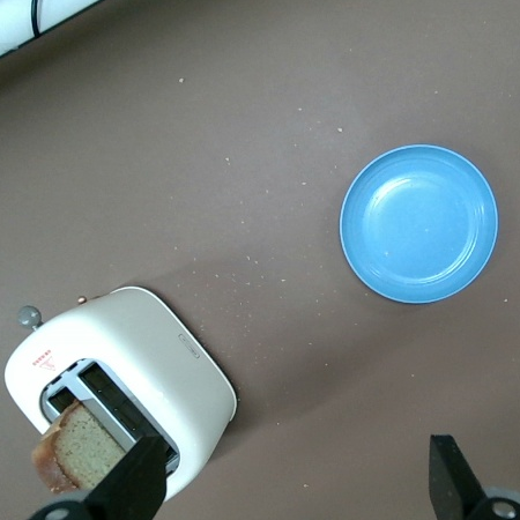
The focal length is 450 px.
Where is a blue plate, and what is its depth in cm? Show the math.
Location: (420, 213)
Edge pixels: (340, 223), (497, 223)
Apparent size = 497 - 340 = 157 px
Physical size ≈ 19.7 cm
Depth = focal length * physical size / apparent size = 450 * 19.7 / 157 = 56.5 cm
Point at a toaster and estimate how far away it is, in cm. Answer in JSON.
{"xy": [119, 354], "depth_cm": 44.7}
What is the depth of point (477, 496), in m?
0.114
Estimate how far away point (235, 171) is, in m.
0.573
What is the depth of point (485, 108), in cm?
56.3
